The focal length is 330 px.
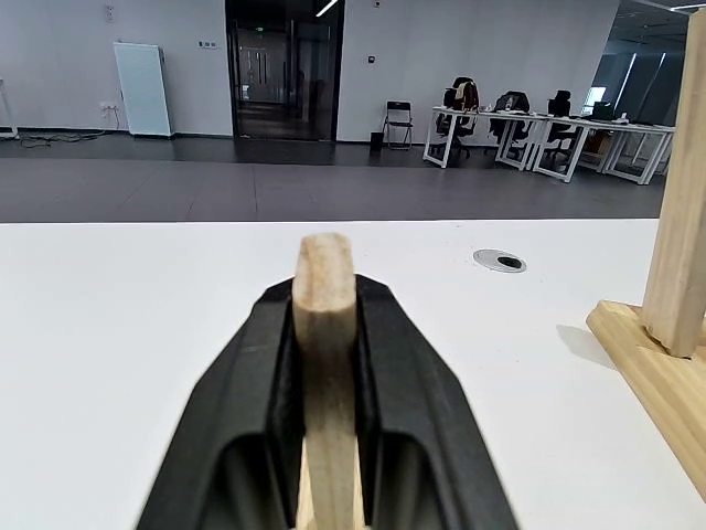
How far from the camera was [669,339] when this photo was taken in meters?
0.213

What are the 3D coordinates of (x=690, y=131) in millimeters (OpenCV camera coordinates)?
(191, -82, 185)

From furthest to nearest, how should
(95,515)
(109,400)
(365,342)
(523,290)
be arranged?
(523,290), (109,400), (95,515), (365,342)

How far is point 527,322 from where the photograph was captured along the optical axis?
268mm

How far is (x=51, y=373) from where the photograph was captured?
188mm

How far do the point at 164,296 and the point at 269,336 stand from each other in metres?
0.228

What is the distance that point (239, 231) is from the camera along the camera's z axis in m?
0.367

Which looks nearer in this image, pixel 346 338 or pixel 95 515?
pixel 346 338

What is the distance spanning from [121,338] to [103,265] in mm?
104

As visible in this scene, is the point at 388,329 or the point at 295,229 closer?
the point at 388,329

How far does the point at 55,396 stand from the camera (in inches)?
6.94

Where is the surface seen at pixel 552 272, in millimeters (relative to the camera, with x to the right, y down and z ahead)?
(211, -7, 349)

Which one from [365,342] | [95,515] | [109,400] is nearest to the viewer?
[365,342]

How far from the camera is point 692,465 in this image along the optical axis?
16.8 cm

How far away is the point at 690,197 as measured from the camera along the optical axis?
19.0 centimetres

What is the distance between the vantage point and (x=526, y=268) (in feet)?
1.153

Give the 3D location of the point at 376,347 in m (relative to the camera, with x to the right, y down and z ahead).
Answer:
(0.005, 0.013, 0.063)

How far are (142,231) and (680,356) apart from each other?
0.453m

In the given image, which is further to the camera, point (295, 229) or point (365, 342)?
point (295, 229)

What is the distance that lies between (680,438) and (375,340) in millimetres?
218

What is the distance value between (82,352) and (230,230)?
194 millimetres

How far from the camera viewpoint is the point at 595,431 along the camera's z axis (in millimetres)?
186

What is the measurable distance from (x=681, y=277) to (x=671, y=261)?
12 mm
